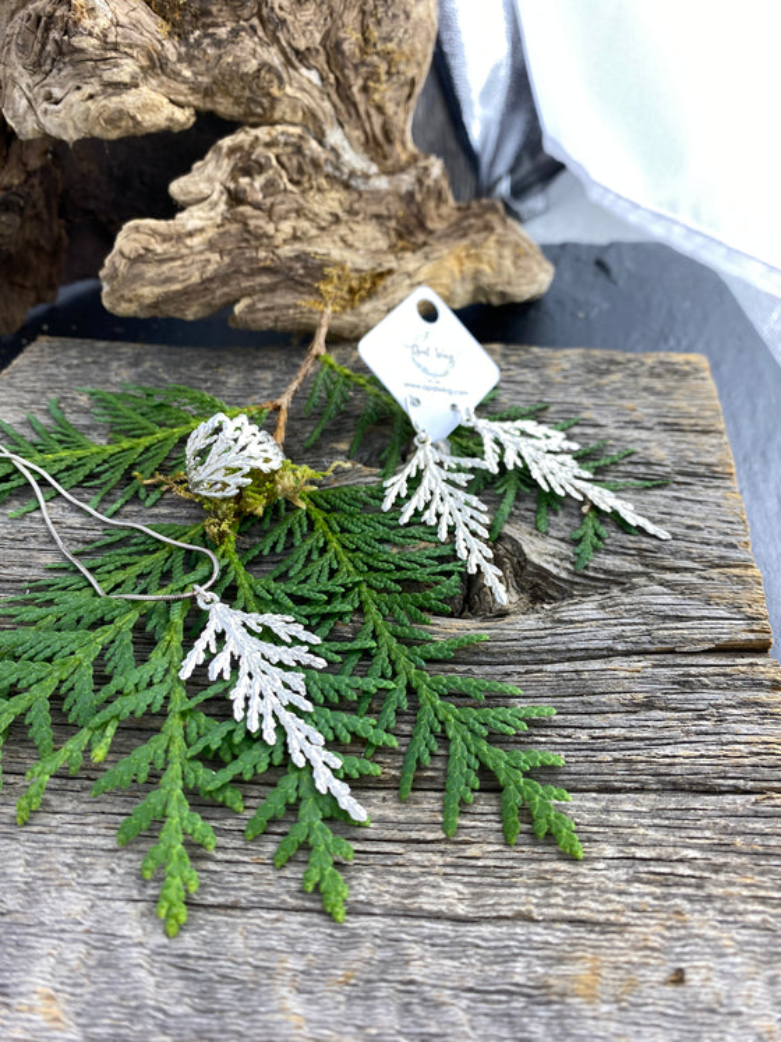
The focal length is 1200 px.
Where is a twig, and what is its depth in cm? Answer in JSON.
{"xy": [299, 378], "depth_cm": 24.8}
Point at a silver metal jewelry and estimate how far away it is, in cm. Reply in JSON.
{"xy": [550, 463], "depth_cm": 24.1}
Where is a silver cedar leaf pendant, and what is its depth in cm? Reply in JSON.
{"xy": [271, 685], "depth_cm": 19.9}
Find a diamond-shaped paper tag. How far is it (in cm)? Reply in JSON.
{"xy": [428, 361], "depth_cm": 25.4}
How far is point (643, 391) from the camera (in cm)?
27.0
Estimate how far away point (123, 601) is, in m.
0.216
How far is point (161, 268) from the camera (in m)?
0.256
